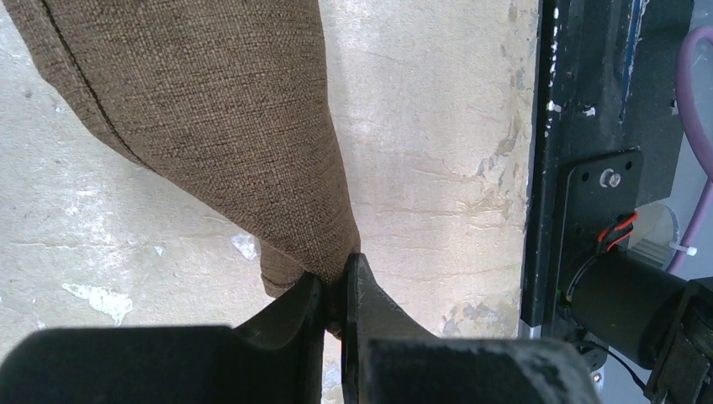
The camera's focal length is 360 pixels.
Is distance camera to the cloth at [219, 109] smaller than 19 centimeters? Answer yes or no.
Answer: yes
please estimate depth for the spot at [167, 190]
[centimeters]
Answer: 16.3 centimeters
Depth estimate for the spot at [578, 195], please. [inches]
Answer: 10.0 inches
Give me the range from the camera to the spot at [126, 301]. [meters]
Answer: 0.171 meters
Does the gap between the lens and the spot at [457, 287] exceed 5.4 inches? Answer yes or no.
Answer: yes
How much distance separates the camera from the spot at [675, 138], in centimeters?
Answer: 26.5 centimeters
